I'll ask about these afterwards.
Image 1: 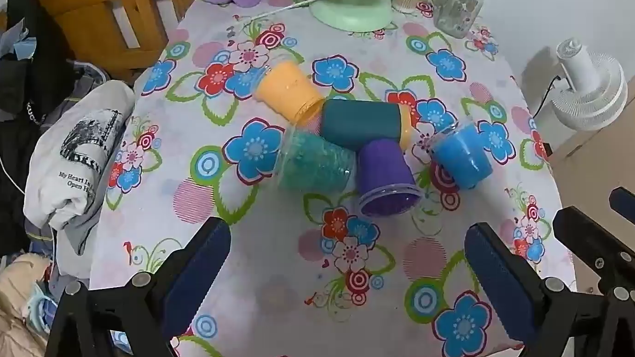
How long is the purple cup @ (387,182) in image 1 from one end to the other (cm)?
9.3cm

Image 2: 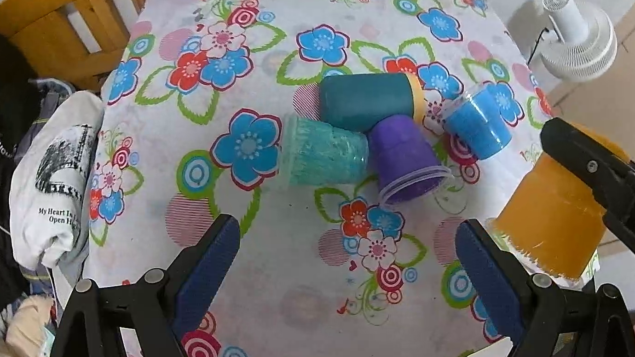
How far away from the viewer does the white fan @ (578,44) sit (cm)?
57.3cm

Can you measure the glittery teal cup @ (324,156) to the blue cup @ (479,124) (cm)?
18.4cm

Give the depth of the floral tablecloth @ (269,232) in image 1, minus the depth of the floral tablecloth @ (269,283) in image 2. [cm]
6.1cm

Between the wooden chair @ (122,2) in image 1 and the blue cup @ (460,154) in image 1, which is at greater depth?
the wooden chair

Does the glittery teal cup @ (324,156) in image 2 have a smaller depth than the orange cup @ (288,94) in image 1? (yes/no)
yes

